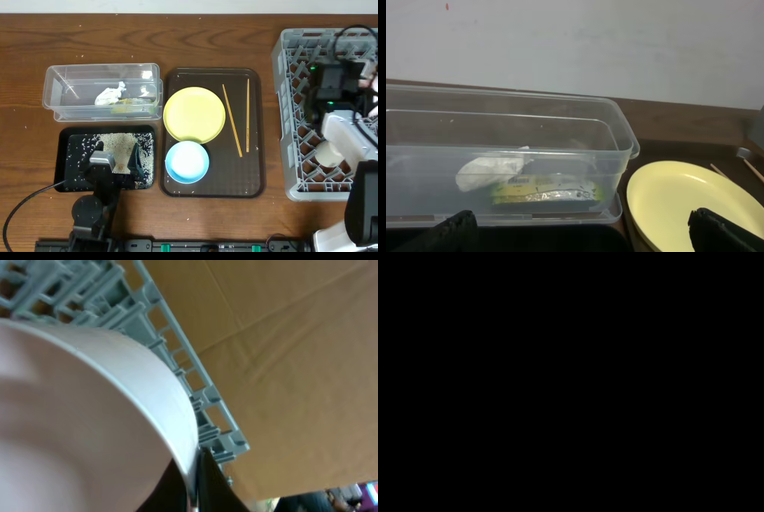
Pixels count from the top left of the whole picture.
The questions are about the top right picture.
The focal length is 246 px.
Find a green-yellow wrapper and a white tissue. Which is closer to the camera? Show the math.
Green-yellow wrapper: at (550, 192), depth ≈ 27.7 cm
White tissue: at (489, 173), depth ≈ 24.7 cm
Compare the depths: 24.7 < 27.7
Closer to the camera: white tissue
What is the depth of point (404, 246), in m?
0.07
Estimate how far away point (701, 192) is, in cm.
35.5
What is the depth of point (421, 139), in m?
0.35
